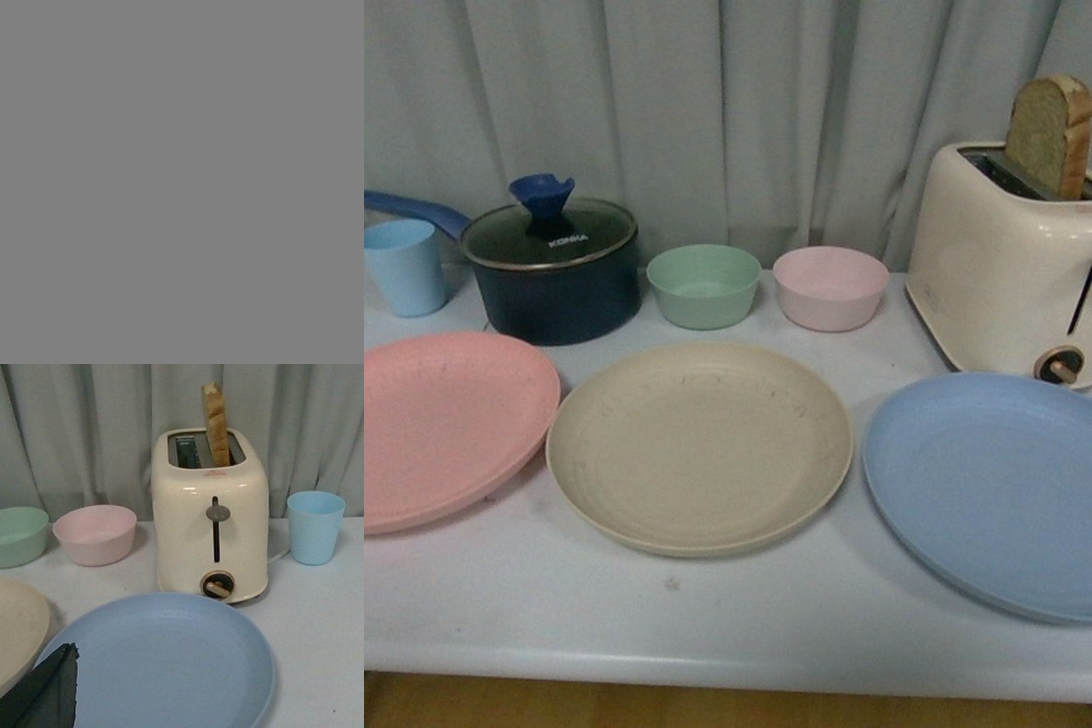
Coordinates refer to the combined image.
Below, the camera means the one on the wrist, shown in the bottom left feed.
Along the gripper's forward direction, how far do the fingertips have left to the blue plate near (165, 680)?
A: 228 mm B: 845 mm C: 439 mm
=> A
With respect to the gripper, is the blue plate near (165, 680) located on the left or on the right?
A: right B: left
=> B
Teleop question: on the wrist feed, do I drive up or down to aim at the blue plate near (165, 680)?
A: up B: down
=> B
